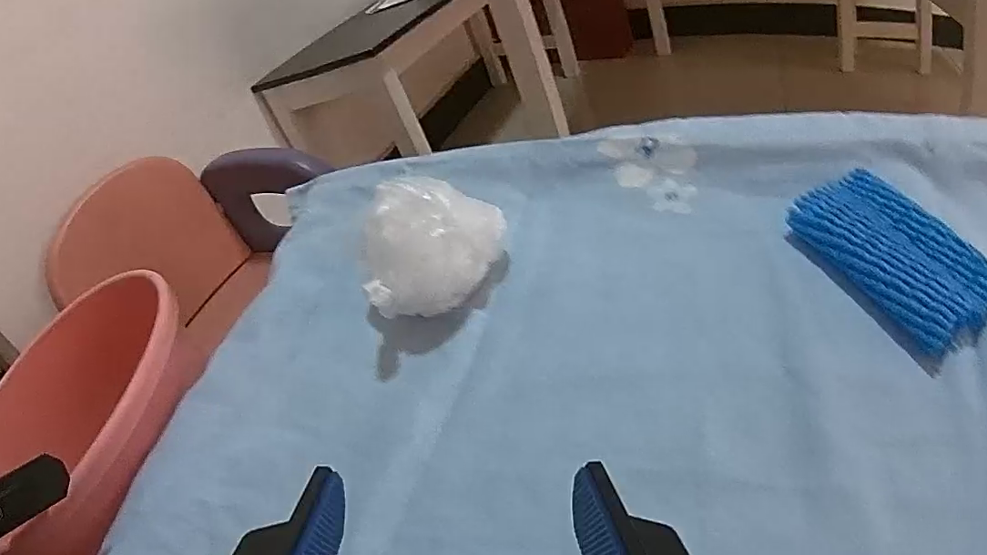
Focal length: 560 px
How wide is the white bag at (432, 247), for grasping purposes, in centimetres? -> I'd put it at 5.9cm.
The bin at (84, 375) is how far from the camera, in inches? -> Close to 14.6in.
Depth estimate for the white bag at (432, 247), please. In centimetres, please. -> The depth is 21.8cm.
